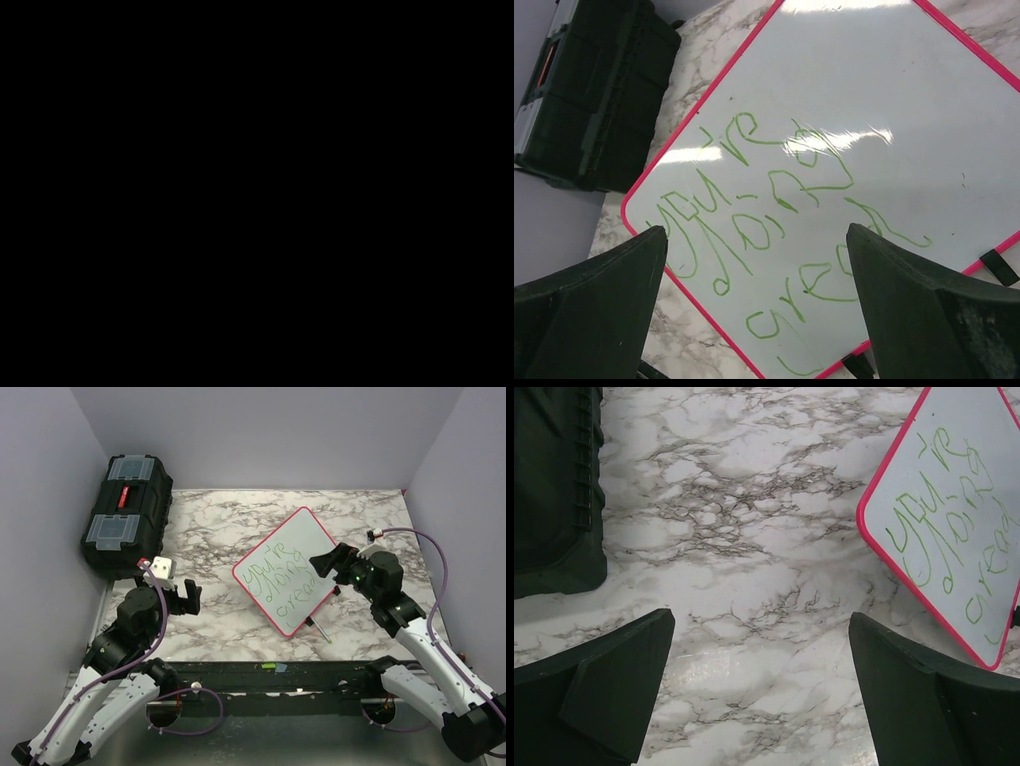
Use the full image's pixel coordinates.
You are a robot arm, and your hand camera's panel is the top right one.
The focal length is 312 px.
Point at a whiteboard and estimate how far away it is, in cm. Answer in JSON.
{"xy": [886, 87], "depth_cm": 25.3}
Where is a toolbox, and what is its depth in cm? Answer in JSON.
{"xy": [594, 95], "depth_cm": 56.7}
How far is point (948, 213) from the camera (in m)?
0.251
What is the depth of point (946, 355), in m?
0.070
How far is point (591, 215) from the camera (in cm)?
76.6
